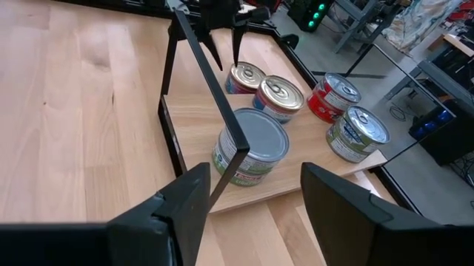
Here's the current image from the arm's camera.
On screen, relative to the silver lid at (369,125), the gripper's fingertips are lower.
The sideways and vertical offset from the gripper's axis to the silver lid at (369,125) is 219mm right and 80mm down.
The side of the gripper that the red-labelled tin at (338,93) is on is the right.
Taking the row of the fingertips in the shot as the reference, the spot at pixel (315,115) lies above it.
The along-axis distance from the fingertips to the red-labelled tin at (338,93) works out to 349mm.
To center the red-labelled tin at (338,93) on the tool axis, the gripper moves 178mm right and 35mm down.
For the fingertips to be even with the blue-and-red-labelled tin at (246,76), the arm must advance 405mm.
